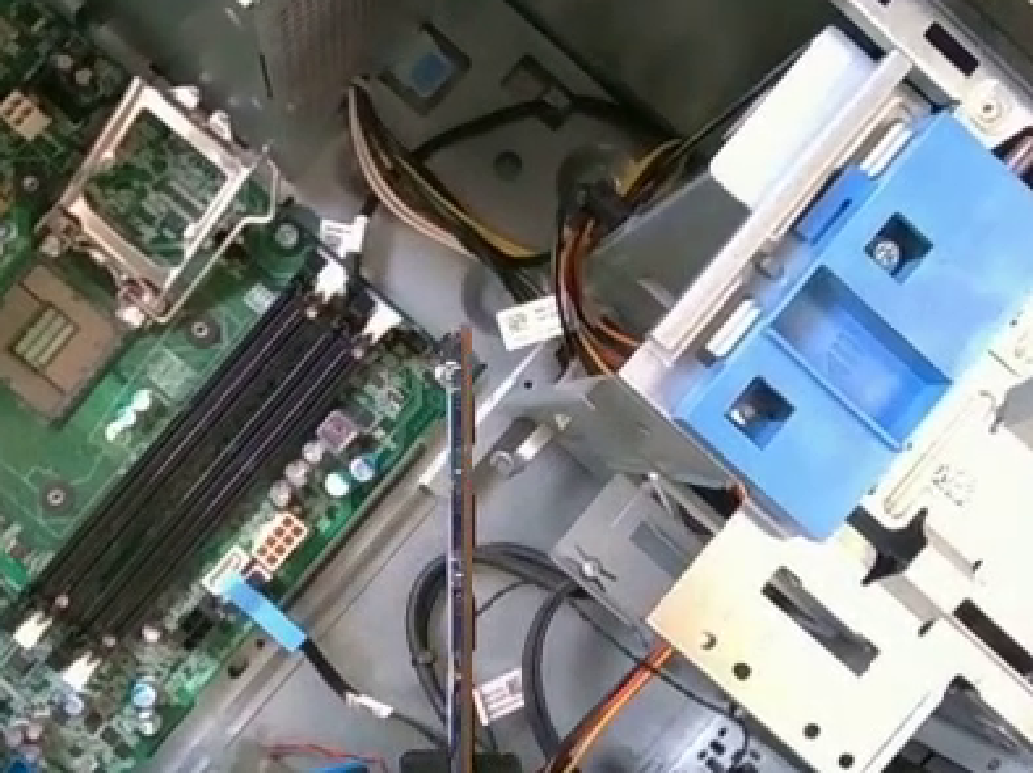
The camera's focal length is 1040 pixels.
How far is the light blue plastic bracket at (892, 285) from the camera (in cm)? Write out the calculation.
Actual size ~ 8.3 cm
Endpoints: (735, 473), (997, 160)
Size in pixels = sqrt((997 - 735)**2 + (473 - 160)**2) = 408 px
Distance = focal length * actual size / size in pixels = 1040 * 8.3 / 408 = 21.2 cm
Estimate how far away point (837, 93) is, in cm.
21.3
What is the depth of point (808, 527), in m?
0.207
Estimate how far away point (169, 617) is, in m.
0.355
